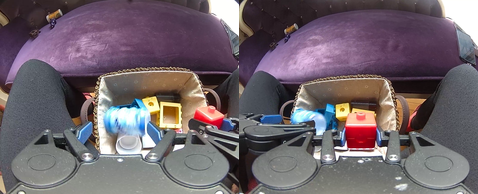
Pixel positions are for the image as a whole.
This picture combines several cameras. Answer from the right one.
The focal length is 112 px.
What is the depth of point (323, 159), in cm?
5.6
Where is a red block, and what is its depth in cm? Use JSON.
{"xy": [361, 131], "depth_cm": 11.0}
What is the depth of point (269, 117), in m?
0.152
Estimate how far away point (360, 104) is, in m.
0.289
